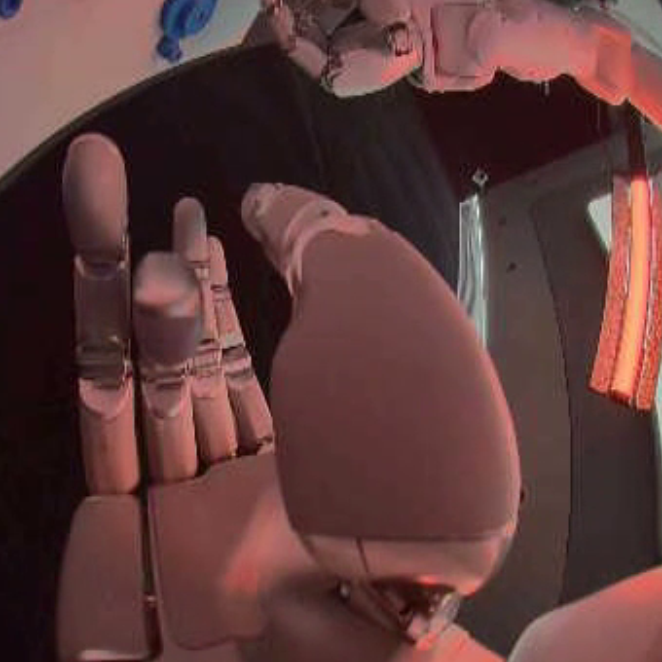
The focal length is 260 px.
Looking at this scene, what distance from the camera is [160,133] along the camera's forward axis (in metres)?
0.203

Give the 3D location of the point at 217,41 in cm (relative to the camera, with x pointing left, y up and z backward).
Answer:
(13.1, 29.2, -22.6)

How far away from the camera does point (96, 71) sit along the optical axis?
0.107 metres

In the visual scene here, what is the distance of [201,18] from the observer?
0.478ft

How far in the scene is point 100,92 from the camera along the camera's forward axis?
129mm

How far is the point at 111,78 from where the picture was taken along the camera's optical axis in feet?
0.424

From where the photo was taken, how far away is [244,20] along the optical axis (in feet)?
0.750

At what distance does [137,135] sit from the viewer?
18.1 centimetres

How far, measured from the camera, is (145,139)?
18.8cm

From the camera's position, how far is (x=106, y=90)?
13.4 centimetres
